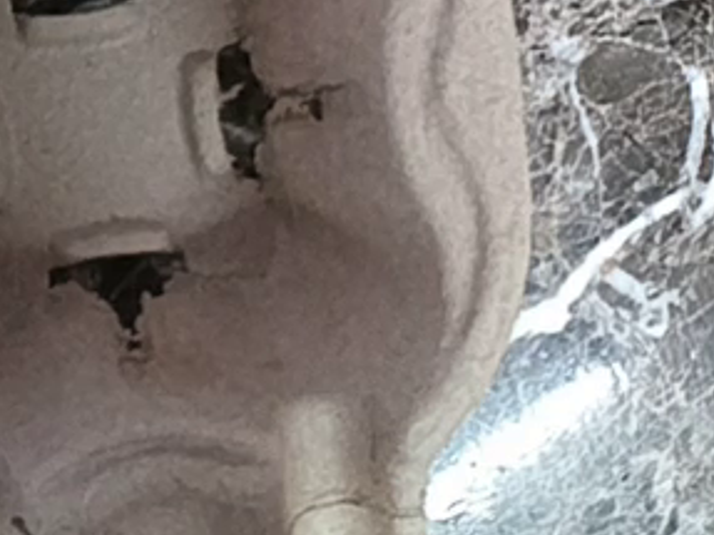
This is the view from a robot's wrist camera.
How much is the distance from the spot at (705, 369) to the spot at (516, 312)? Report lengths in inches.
3.5

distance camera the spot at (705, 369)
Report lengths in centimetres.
17.8

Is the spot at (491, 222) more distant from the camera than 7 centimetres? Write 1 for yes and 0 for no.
1

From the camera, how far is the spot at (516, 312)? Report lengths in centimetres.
11.2

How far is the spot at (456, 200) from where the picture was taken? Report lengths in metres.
0.107

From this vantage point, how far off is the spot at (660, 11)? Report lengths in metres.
0.159

